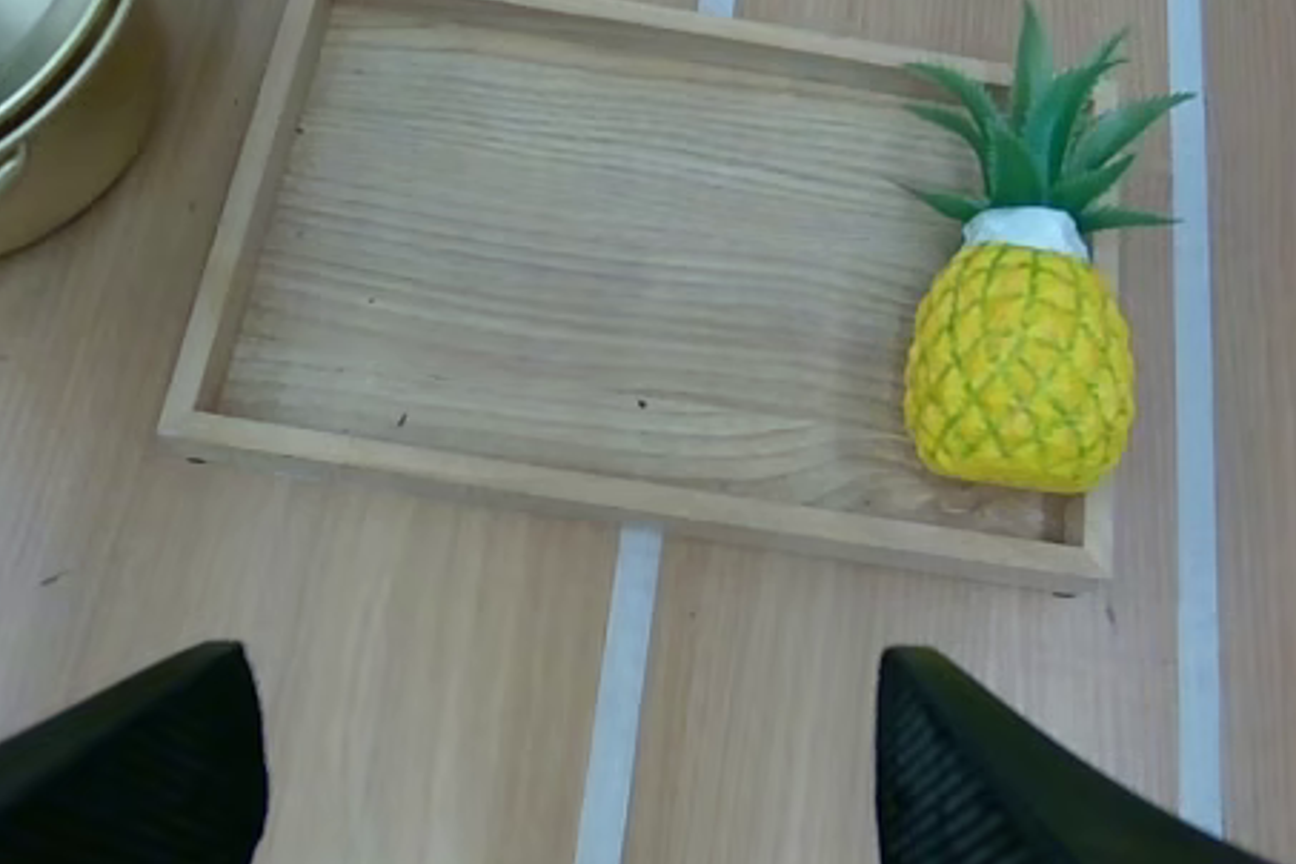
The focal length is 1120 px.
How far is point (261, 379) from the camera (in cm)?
31.9
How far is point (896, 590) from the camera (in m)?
0.32
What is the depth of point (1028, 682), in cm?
31.8
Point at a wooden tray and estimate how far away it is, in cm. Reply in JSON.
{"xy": [576, 253], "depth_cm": 33.9}
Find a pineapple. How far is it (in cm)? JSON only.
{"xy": [1019, 353], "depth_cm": 27.8}
